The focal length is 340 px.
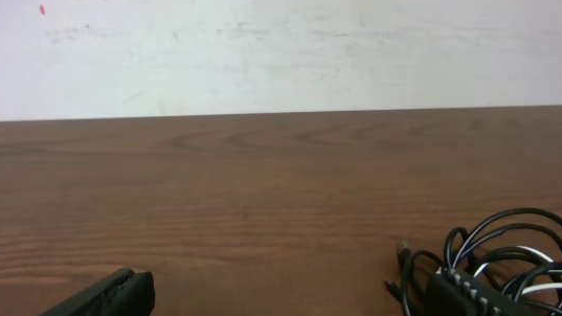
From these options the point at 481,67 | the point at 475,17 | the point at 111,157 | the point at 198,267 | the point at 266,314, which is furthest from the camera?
the point at 481,67

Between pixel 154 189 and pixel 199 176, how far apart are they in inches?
2.28

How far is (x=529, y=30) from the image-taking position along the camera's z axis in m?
0.646

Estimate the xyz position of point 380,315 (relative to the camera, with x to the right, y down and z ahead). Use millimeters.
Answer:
(82, 129, 272)

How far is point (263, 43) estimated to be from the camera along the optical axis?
569 mm

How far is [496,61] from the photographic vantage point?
2.182 ft

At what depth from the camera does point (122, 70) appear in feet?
1.808

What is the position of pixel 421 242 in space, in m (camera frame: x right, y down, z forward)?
(0.147, 0.088, 0.348)

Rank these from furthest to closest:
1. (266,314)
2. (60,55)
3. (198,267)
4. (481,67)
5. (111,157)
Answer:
(481,67) → (60,55) → (111,157) → (198,267) → (266,314)

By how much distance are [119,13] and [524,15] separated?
710mm

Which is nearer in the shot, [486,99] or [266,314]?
[266,314]

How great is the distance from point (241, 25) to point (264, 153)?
213 mm

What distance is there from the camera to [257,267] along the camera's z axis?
1.029ft

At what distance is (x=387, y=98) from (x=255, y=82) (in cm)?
26.0

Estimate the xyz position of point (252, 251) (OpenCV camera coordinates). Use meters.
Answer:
(-0.027, 0.092, 0.331)

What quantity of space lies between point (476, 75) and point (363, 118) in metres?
0.263

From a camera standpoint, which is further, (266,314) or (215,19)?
(215,19)

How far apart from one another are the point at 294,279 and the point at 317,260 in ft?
0.111

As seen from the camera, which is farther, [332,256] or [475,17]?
[475,17]

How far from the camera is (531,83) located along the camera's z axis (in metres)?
0.706

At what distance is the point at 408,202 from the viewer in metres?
0.408

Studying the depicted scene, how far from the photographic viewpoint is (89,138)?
520 millimetres

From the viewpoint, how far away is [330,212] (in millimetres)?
387
